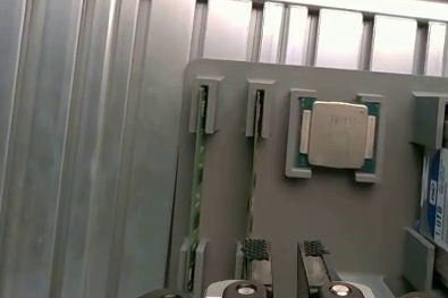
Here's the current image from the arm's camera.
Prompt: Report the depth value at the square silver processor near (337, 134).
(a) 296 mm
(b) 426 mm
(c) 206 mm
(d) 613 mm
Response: (a)

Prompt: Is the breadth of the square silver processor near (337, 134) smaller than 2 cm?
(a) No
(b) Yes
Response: (a)

